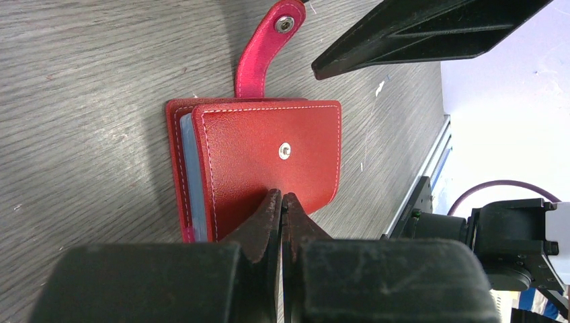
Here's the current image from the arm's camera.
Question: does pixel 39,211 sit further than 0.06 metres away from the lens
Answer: Yes

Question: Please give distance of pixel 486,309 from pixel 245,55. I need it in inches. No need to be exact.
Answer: 6 inches

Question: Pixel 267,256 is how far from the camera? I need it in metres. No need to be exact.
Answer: 0.07 metres

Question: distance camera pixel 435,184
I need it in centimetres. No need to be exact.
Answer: 50 centimetres

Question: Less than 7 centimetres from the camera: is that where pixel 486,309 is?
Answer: Yes

